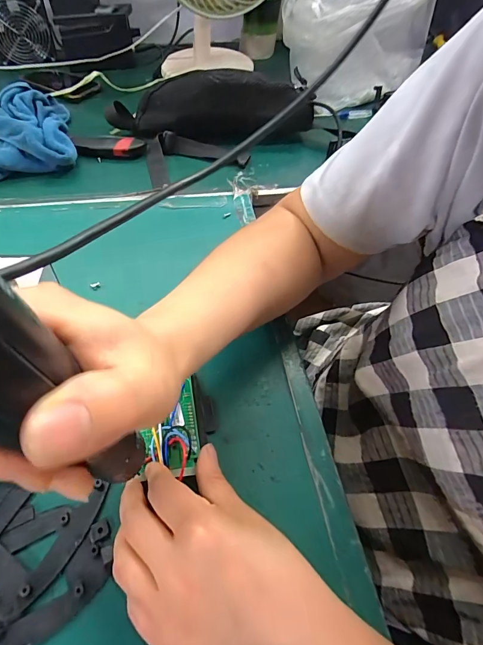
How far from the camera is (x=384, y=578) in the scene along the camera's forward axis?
0.39 m

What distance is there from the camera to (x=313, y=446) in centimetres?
29.6

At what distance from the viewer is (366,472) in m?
0.38

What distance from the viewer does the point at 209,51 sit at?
67.6 cm

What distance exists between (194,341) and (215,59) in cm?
77.4

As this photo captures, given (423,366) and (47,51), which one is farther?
(47,51)

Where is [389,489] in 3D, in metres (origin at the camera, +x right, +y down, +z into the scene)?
(0.129, 0.152, 0.378)

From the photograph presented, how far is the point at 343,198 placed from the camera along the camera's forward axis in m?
0.27

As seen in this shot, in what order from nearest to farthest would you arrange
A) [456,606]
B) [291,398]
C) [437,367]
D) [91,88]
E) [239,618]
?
[239,618] → [437,367] → [291,398] → [456,606] → [91,88]

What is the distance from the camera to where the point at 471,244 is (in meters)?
0.26

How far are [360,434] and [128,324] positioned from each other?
1.084ft

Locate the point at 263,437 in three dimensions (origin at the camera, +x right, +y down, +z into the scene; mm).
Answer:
(11, 88, 294)

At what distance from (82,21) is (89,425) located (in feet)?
2.86

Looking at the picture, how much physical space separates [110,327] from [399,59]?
2.758 feet

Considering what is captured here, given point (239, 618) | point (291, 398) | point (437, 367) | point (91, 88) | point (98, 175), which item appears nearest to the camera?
point (239, 618)

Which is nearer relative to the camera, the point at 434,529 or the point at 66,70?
the point at 434,529

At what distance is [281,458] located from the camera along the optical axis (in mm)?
288

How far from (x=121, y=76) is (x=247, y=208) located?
20.44 inches

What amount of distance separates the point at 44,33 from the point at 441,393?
0.95 m

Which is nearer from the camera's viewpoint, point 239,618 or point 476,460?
point 239,618

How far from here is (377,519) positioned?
1.254 ft

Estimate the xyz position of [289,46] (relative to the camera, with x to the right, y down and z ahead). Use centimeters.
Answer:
(8.3, -52.7, 62.7)

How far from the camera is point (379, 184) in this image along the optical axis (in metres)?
0.26
